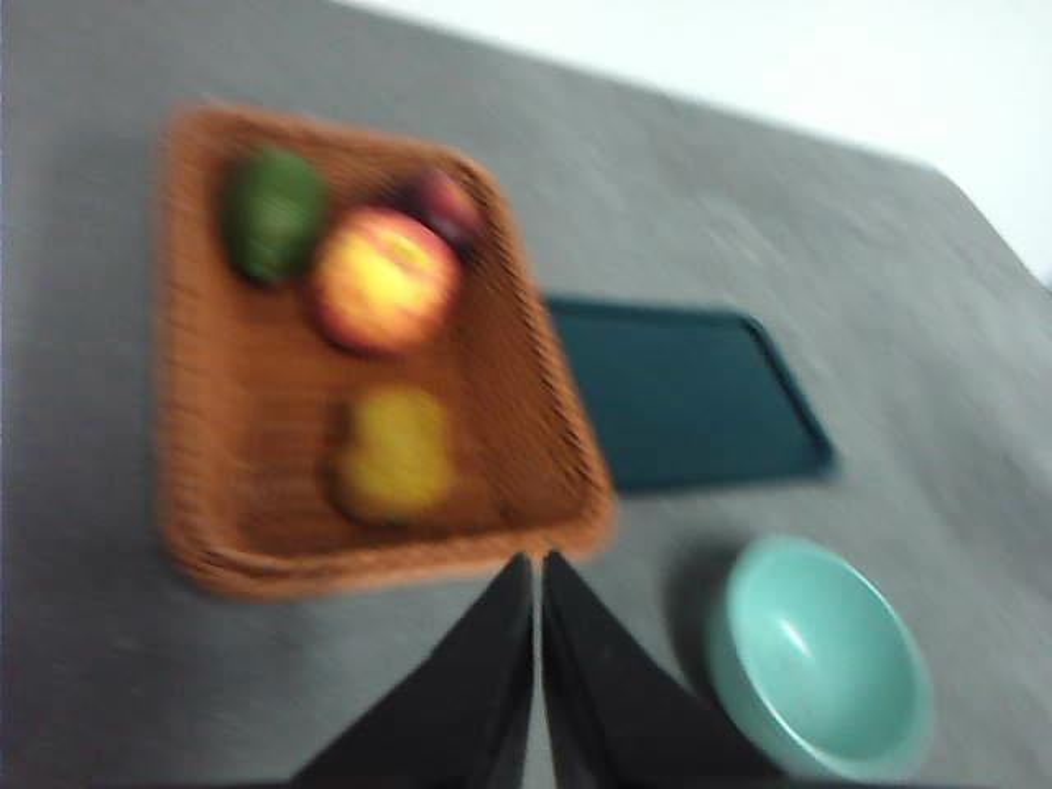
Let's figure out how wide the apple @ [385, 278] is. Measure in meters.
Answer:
~0.071 m
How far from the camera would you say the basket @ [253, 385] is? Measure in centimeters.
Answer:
~37.8 cm
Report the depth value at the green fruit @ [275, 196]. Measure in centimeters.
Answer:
~38.9 cm
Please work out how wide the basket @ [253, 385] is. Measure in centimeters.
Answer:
~19.6 cm
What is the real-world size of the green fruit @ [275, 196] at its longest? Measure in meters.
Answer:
~0.071 m
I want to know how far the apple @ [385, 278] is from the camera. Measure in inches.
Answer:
~14.7 in
